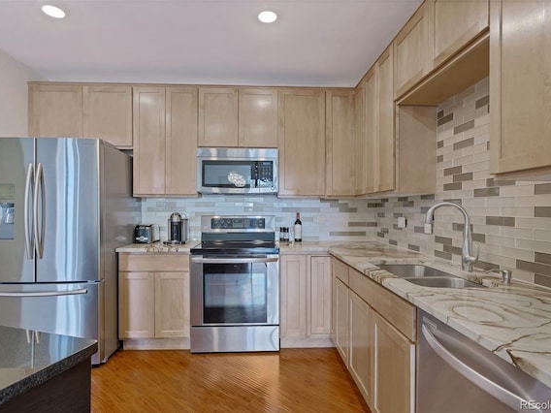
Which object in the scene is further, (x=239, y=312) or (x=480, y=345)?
(x=239, y=312)

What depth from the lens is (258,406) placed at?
202cm

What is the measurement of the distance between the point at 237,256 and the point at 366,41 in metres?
2.06

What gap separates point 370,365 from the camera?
183 centimetres

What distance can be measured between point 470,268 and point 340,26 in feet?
6.05

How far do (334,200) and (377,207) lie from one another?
0.47m

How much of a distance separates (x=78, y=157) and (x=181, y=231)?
1108mm

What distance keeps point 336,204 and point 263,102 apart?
1338 mm

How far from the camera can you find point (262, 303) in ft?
9.04

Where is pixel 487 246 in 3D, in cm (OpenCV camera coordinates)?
(119, 23, 175)

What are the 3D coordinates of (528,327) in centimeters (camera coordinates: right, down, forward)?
(76, 37, 94)

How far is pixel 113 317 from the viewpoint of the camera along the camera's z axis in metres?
2.68

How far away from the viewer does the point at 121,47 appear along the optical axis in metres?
2.53

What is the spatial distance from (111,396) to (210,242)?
145cm

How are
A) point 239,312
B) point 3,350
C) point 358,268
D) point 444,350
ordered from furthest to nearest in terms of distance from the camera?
point 239,312 → point 358,268 → point 444,350 → point 3,350

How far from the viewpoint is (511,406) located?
834 millimetres

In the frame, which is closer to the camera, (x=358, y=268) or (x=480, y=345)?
(x=480, y=345)

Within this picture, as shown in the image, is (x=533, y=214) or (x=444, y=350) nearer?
(x=444, y=350)

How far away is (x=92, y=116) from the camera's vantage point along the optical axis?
2.99 m

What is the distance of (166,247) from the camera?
2795mm

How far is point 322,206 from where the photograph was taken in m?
3.42

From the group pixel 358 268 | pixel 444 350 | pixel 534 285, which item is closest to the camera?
pixel 444 350

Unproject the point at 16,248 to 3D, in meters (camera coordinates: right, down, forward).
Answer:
(-2.00, 0.33, 2.36)
